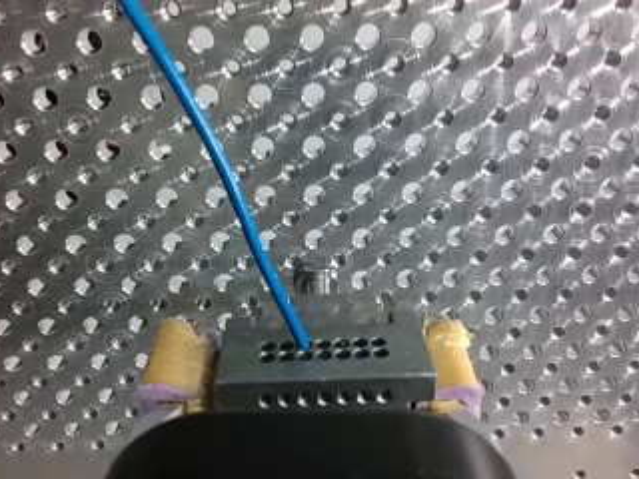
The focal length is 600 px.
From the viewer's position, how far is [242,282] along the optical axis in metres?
0.25

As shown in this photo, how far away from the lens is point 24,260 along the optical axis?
24.0 centimetres

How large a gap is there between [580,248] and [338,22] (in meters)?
0.13

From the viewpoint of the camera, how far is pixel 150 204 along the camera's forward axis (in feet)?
0.76

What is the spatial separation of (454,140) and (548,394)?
133 millimetres

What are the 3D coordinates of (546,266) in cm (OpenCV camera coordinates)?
(9.3, 1.1, 25.1)

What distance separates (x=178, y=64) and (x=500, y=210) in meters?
0.13

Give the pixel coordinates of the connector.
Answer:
[324,372]

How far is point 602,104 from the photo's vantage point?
22.2 cm

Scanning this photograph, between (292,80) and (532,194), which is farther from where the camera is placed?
(532,194)

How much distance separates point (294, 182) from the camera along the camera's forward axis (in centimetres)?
23.1

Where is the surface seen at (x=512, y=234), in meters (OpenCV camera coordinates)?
(0.077, -0.002, 0.244)

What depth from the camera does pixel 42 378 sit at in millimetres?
268

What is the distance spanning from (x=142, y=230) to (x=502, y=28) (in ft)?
0.49

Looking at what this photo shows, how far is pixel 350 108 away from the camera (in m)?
0.22

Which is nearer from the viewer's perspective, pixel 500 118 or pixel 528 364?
pixel 500 118

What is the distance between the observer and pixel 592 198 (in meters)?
0.24

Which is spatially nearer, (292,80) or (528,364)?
(292,80)

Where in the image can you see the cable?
(220,168)
